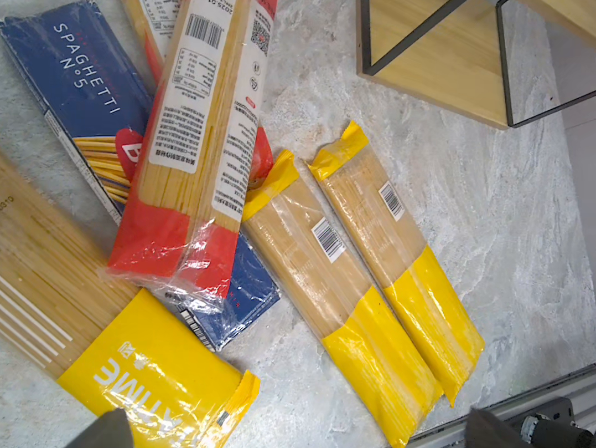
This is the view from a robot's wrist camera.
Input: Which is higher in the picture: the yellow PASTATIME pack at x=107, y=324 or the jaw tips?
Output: the yellow PASTATIME pack at x=107, y=324
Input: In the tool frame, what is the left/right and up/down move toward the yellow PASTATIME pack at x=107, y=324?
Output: 13.5 centimeters left and 9.5 centimeters down
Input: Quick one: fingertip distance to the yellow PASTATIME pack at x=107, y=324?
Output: 21.2 centimeters
